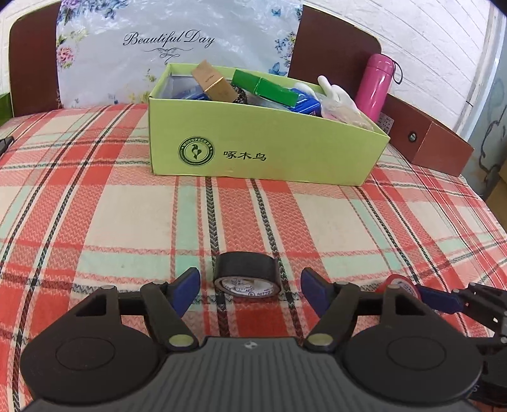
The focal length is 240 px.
Q: teleop here, will the black tape roll fit between the pads at 30 millimetres open? Write 1 for yes and 0 for no.
A: 0
Q: From where this photo was taken, how far away is the black tape roll? Reply in plain English.
A: Maybe 137 millimetres.
Q: Of the two, the light green cardboard box and the flowered plastic sheet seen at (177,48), which is closest to the camera? Reply in plain English.
A: The light green cardboard box is nearer the lens.
